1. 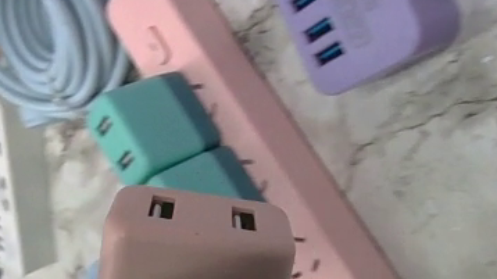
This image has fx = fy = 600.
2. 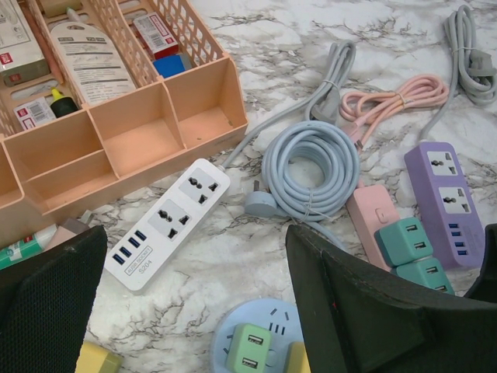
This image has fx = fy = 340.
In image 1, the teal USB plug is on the left.
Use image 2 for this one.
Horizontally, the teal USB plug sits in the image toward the right.
